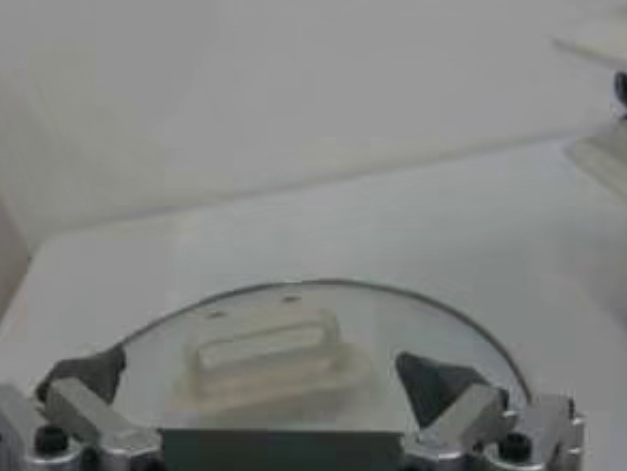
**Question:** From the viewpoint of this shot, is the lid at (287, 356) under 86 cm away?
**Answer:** yes

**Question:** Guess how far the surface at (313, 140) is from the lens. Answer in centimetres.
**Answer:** 68.1 cm

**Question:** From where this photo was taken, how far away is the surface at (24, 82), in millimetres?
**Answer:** 619 mm

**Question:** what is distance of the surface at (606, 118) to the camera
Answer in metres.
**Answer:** 0.712 m

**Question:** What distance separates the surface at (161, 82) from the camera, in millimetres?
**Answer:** 636 mm

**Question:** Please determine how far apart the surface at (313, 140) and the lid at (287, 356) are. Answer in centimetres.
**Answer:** 33.1 cm

